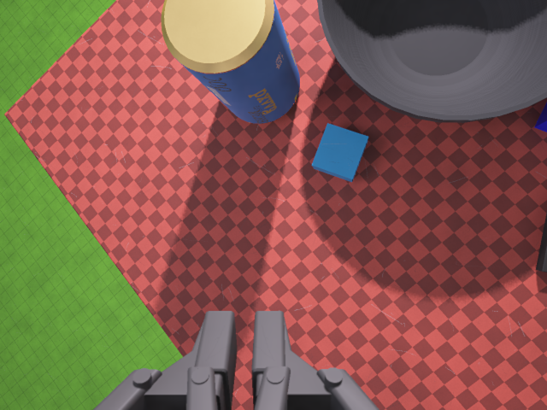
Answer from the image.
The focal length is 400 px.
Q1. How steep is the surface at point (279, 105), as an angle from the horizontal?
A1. 90°

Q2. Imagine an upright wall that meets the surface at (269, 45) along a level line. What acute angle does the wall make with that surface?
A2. 0°

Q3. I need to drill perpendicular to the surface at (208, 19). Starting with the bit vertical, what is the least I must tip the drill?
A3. 0°

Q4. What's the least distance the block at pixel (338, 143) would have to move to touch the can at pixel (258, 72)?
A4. 36 millimetres

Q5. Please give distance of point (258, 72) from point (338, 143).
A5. 93 millimetres

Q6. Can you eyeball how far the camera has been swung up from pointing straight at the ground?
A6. 11°

